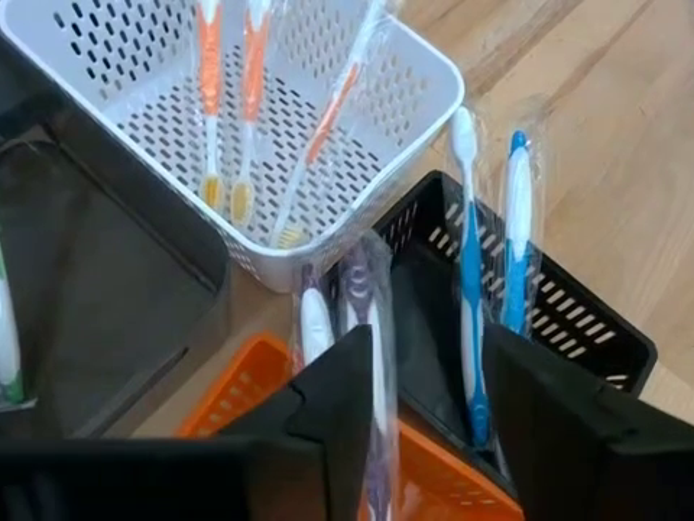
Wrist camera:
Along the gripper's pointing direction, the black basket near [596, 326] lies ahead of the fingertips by 13.0 centimeters.
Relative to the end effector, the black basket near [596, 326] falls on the right.
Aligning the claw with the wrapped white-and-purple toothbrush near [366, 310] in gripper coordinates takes 1.7 centimeters left and 3.4 centimeters down.
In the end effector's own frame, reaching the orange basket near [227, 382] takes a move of 7.8 centimeters left, 6.6 centimeters down and 7.7 centimeters forward.
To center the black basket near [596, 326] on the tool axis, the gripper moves 10.7 centimeters right and 6.6 centimeters down.
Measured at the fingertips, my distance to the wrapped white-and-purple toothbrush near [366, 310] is 9.2 centimeters.
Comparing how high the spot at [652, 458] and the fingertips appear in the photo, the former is lower.
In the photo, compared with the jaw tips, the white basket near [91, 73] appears higher.
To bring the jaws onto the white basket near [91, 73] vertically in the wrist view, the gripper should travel 6.5 centimeters up.
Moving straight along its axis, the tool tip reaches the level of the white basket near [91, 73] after 19.8 centimeters.
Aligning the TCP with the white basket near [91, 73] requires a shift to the left.
